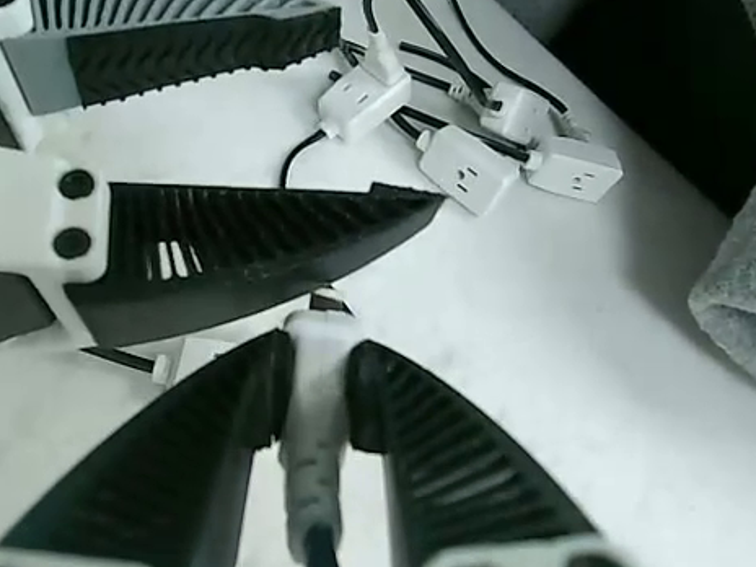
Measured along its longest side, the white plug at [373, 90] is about 2 inches.
